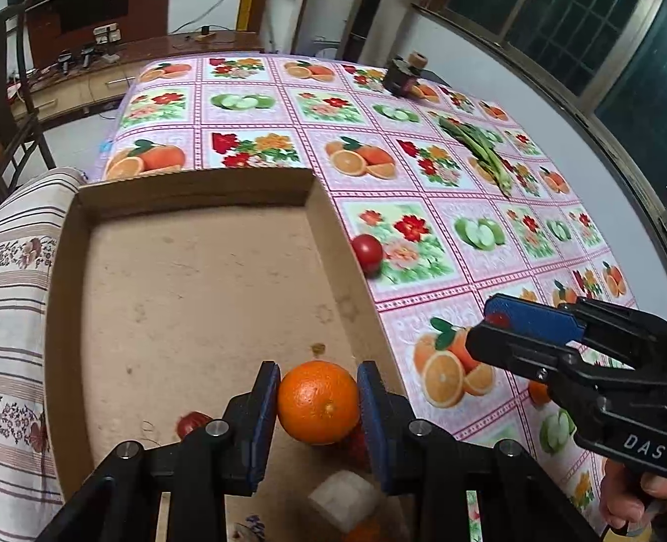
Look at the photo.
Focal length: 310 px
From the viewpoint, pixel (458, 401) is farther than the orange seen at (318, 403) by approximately 12.2 centimetres.
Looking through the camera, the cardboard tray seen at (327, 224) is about 24.6 centimetres away.
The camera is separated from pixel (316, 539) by 13.6 centimetres.
